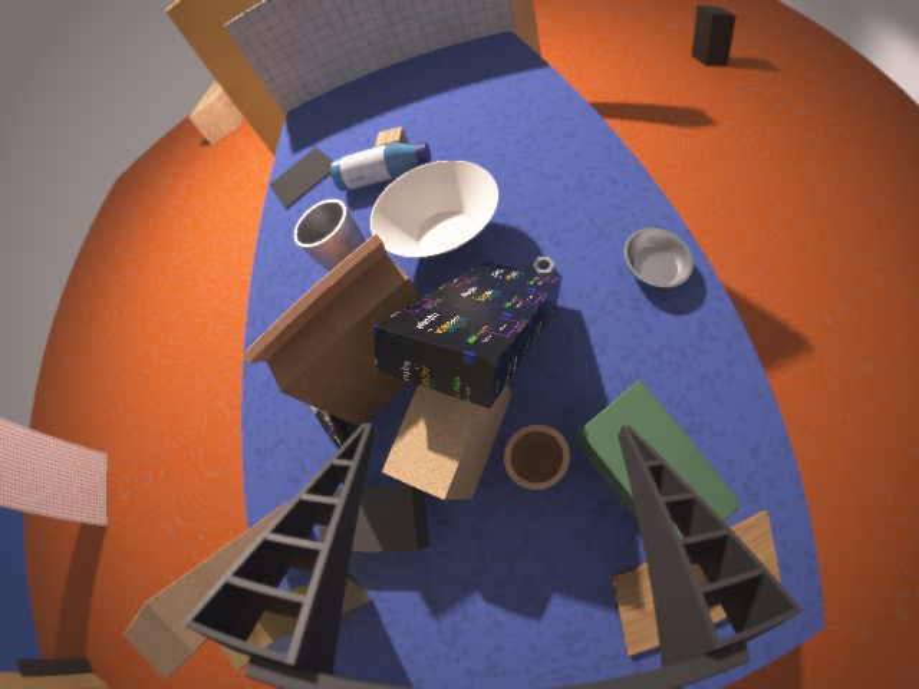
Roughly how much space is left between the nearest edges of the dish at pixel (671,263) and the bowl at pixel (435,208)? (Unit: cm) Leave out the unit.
13
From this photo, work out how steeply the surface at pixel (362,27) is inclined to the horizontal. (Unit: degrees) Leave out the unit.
90
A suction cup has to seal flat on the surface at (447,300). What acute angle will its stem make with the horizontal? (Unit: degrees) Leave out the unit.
48
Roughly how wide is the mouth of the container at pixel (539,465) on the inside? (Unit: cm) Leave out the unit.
4
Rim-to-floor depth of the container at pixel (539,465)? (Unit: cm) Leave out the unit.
5
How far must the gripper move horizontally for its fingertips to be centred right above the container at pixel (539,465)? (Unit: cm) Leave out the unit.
1
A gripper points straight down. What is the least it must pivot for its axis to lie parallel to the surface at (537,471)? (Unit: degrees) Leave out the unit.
90
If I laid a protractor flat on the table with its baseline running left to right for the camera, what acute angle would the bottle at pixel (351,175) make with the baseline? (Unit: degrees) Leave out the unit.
0
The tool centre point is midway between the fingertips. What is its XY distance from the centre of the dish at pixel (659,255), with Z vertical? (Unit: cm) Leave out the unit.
24
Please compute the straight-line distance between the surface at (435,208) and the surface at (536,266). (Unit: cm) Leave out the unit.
15
